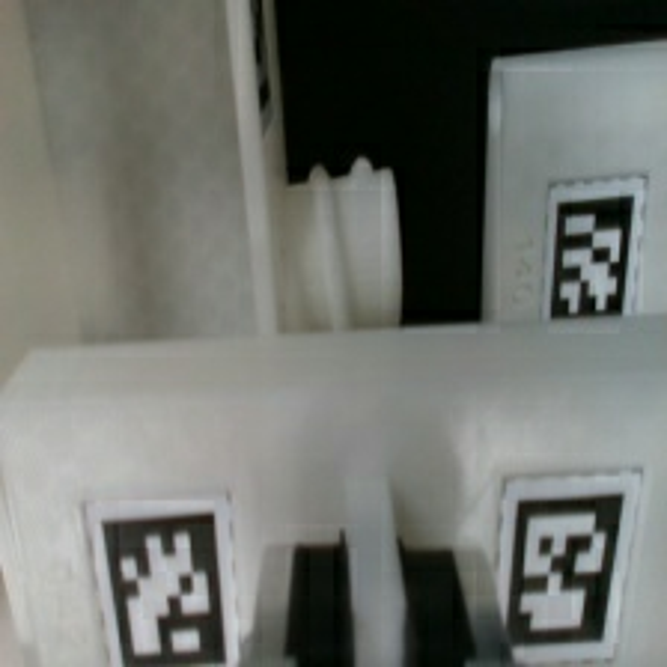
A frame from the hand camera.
camera range gap the surface at (x=352, y=218) over the surface at (x=275, y=483) = 0.8 in.
viewer distance to the surface at (x=180, y=567) = 3.0 in.
estimated depth of the surface at (x=203, y=468) = 2.9 in.
the surface at (x=93, y=186) camera depth = 5.0 in.
camera range to the surface at (x=468, y=120) = 5.0 in.
the surface at (x=588, y=159) camera distance = 4.7 in.
Distance (the surface at (x=468, y=120), the surface at (x=588, y=159)) = 1.2 in.
